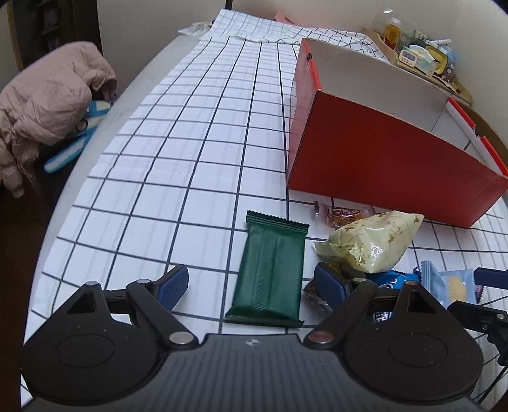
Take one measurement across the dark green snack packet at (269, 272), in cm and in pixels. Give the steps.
True span: about 4.8 cm
Endpoints: (240, 266), (302, 279)
Span in the image = sqrt((302 - 240)^2 + (279 - 266)^2) = 63 px
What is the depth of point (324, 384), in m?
0.042
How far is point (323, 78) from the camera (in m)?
0.316
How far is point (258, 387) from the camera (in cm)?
4.3
